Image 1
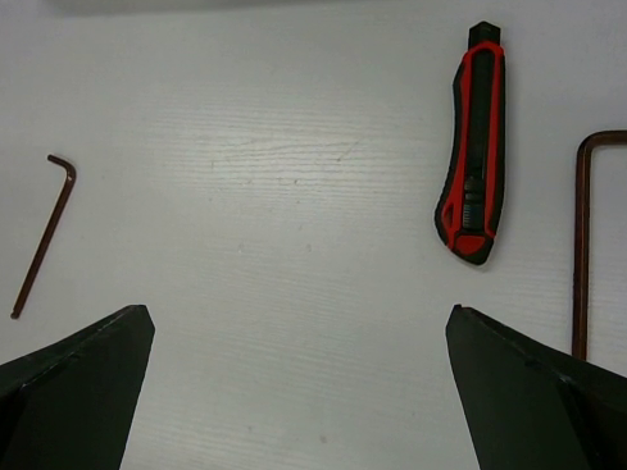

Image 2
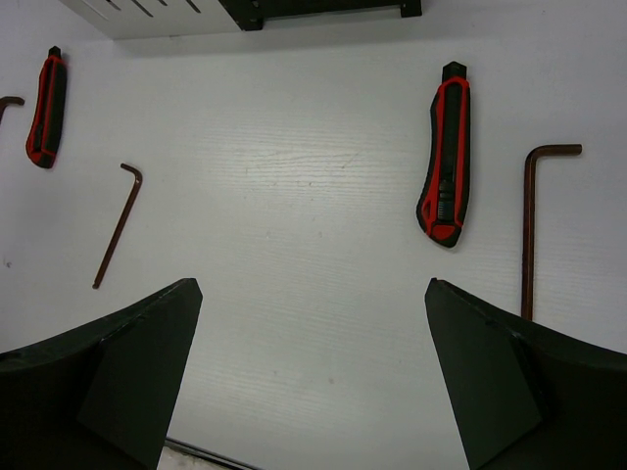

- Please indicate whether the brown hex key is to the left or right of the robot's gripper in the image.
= left
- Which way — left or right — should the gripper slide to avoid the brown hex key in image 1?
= right
